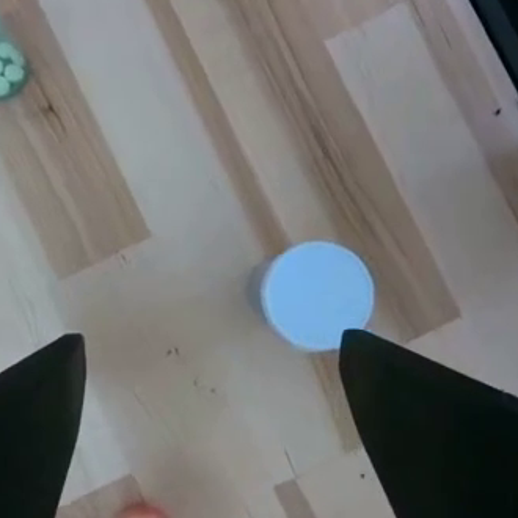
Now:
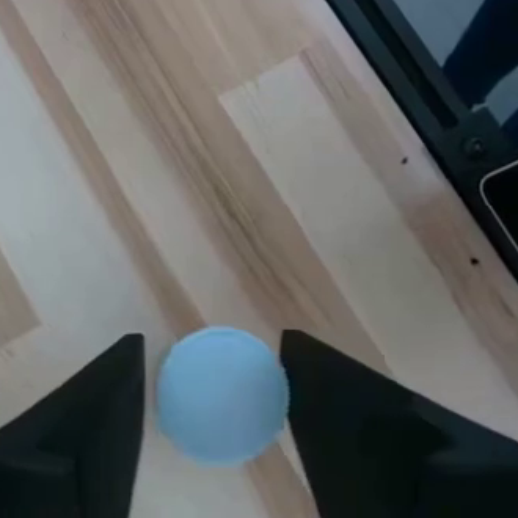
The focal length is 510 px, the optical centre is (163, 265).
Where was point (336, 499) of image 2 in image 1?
on the gripper
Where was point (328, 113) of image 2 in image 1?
[429, 62]
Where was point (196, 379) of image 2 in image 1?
[298, 281]
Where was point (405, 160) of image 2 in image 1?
[498, 111]
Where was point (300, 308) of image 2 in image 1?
[381, 243]
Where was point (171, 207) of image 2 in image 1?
[272, 143]
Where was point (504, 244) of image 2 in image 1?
out of view
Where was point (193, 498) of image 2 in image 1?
[268, 392]
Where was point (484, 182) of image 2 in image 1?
out of view
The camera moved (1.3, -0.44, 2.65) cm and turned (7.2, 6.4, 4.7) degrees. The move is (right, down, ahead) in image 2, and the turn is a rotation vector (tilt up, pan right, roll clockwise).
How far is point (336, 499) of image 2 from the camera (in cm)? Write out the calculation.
Same point in image 1: it moves with the camera, so can't triangulate
Estimated depth ≈ 7.8 cm
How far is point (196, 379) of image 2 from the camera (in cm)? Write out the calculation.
Same point in image 1: (298, 281)
Lens distortion: small
Corrected for the turn = (298, 281) rotated by (-7.2, -6.4, -4.7) degrees = (243, 336)
Parallax in x = 243 - 196 = 47 px
Pixels from centre = 243 - 163 = 80 px
Depth = (focal length * move right - pixels from centre * move ahead) / parallax = (510 * 1.3 - 80 * 2.65) / 47 = (663 - 212) / 47 = 451 / 47 = 9.6 cm
